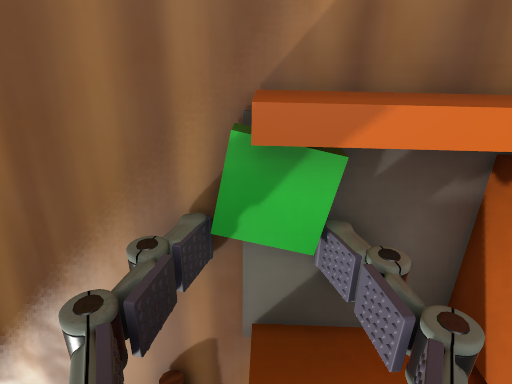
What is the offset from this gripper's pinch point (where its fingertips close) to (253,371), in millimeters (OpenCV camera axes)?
(-6, 55, 3)

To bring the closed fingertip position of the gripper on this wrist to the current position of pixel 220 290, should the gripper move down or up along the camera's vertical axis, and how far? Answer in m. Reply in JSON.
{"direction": "down", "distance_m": 0.026}

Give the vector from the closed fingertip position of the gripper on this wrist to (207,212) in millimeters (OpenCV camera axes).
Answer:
(-27, -15, 6)

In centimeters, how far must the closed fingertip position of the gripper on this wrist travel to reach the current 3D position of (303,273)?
2.8

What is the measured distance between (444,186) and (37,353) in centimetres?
23.4

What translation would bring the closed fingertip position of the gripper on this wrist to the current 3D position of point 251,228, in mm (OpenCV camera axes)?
(-6, -10, -9)

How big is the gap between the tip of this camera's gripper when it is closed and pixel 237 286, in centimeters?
3.5

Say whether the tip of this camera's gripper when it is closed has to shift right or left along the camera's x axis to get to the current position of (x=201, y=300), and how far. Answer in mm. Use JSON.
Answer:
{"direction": "left", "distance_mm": 33}

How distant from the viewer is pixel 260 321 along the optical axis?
0.166m

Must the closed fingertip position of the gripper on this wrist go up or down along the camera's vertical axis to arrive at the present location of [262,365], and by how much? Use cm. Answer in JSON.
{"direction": "down", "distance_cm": 5.4}

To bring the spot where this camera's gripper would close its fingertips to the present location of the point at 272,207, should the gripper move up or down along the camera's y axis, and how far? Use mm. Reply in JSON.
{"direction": "up", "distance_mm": 19}

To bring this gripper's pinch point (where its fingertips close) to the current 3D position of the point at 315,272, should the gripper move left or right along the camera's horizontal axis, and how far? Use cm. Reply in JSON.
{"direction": "right", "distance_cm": 2.4}

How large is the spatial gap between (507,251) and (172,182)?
0.450ft

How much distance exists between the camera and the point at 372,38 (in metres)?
0.115

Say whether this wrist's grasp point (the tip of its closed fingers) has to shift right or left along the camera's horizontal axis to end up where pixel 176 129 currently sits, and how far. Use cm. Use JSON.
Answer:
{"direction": "left", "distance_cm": 3.7}

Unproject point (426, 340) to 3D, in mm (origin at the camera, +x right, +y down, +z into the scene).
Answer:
(46, 40, 85)

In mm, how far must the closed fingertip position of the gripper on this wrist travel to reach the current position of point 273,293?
34

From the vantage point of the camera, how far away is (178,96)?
12.5cm

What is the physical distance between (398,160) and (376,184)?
13 millimetres

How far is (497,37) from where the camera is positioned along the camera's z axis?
4.46 inches
